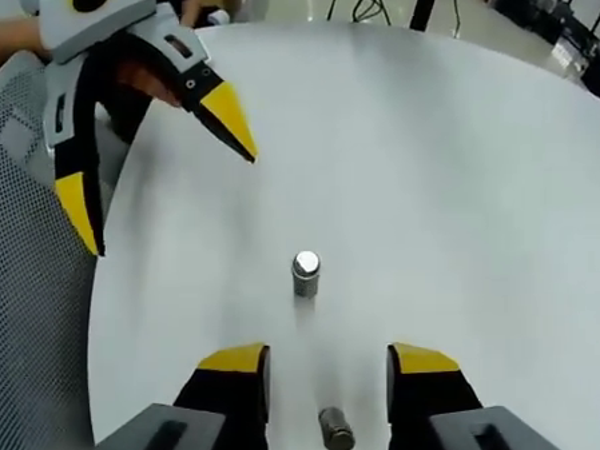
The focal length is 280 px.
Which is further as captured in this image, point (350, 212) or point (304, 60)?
point (304, 60)

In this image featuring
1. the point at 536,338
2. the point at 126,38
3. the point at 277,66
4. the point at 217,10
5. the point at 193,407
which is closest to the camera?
the point at 193,407

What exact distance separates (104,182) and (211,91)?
6.98 inches

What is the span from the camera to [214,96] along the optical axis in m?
0.14

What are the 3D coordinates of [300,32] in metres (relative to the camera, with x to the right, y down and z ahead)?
(-0.005, -0.293, 0.361)

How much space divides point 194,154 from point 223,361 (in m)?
0.21

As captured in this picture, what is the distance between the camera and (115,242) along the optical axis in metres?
0.21

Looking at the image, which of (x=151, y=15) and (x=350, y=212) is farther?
(x=350, y=212)

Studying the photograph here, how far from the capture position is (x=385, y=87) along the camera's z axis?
297 millimetres

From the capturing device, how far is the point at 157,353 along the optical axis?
0.17m

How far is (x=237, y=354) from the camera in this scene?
0.320ft

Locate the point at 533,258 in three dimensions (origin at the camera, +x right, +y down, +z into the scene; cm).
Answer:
(22.0, 3.2, 20.0)

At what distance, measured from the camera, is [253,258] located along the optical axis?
20.4cm

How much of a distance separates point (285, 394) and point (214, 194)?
16.4 centimetres

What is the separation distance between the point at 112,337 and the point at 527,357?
336mm

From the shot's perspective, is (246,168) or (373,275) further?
(246,168)

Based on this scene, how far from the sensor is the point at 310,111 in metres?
0.27

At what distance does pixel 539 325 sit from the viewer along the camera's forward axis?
0.563 ft

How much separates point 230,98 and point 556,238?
12.95 inches

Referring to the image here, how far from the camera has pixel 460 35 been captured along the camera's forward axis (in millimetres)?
1919

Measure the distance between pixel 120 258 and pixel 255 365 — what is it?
0.18 m

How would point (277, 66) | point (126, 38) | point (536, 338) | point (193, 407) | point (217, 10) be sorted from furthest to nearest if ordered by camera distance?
point (217, 10) → point (277, 66) → point (536, 338) → point (126, 38) → point (193, 407)

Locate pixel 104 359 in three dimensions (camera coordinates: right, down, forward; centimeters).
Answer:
(-15.5, 10.5, 16.5)
